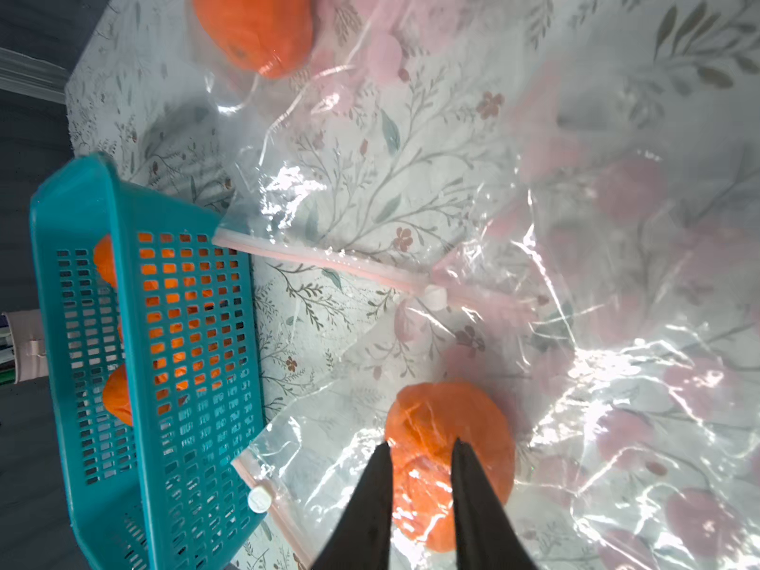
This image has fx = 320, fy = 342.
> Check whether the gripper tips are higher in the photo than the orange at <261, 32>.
No.
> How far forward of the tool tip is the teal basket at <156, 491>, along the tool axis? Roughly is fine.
0.08 m.
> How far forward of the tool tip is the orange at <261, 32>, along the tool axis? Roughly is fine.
0.18 m.
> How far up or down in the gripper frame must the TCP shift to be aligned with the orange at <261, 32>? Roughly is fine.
0.13 m up.
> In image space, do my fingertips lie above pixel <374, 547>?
Yes.
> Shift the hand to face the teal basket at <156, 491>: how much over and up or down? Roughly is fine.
0.19 m left and 0.14 m down.
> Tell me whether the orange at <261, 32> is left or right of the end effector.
Left.
